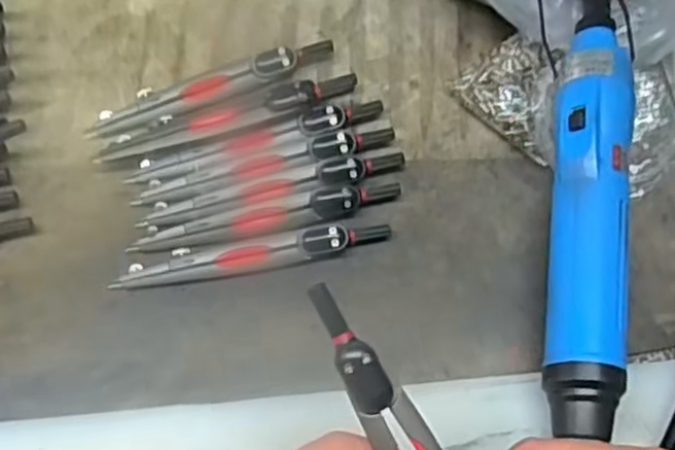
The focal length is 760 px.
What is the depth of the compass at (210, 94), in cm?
39.0
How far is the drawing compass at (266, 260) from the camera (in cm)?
35.8
